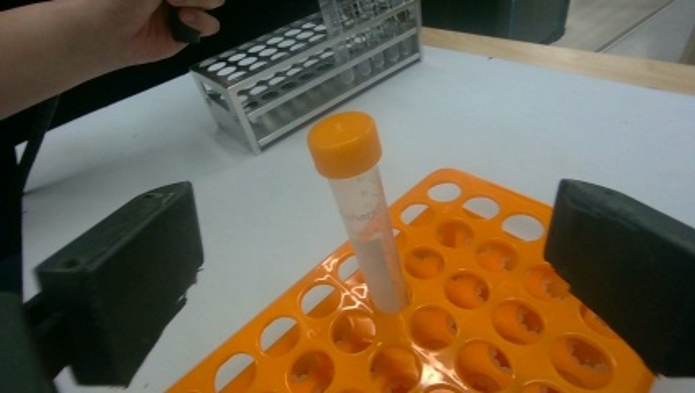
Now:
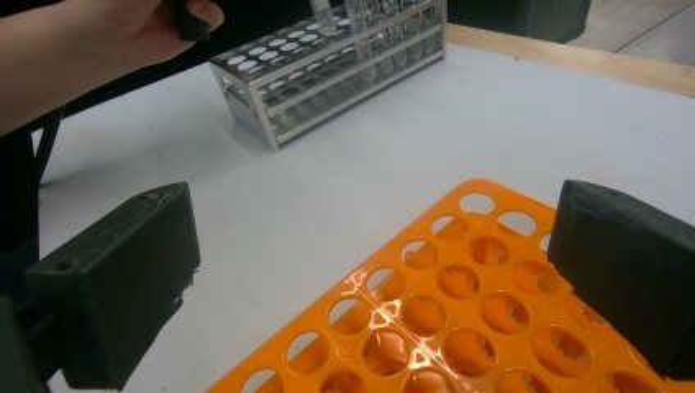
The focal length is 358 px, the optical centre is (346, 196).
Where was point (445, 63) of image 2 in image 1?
[422, 64]
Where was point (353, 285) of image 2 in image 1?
[325, 272]
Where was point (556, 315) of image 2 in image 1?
[514, 289]
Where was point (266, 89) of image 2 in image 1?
[247, 94]
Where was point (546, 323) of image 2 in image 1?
[504, 296]
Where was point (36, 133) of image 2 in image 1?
[20, 146]
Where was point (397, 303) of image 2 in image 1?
[365, 286]
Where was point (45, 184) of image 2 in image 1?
[28, 192]
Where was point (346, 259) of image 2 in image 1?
[325, 253]
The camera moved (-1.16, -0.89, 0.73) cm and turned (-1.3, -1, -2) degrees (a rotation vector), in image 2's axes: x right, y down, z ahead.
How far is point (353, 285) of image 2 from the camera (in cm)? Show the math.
Same point in image 1: (325, 272)
Lens distortion: small
Without the rotation = (325, 272) rotated by (1.3, 1, 2) degrees = (329, 263)
Disparity in x = 329 − 353 = -24 px
Pixels from centre = 329 − 346 = -17 px
Depth = (focal length × move right − pixels from centre × move ahead) ÷ disparity = (358 × (-1.16) − (-17) × 0.73) ÷ (-24) = (-415.28 − (-12.41)) ÷ (-24) = -402.87 ÷ (-24) = 16.8 cm
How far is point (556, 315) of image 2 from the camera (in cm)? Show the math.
Same point in image 1: (514, 289)
Lens distortion: small
Without the rotation = (514, 289) rotated by (1.3, 1, 2) degrees = (517, 287)
Disparity in x = 517 − 556 = -39 px
Pixels from centre = 517 − 346 = 171 px
Depth = (focal length × move right − pixels from centre × move ahead) ÷ disparity = (358 × (-1.16) − 171 × 0.73) ÷ (-39) = (-415.28 − 124.83) ÷ (-39) = -540.11 ÷ (-39) = 13.8 cm
